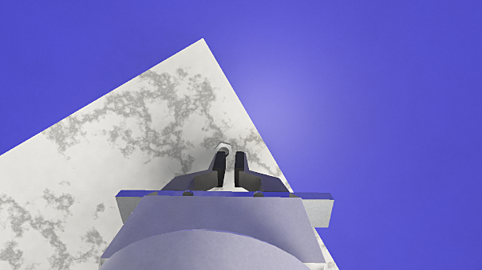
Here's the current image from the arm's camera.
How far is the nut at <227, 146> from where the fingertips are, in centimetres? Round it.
4 centimetres.
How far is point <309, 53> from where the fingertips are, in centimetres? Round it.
13 centimetres.
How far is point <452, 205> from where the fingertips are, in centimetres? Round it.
27 centimetres.
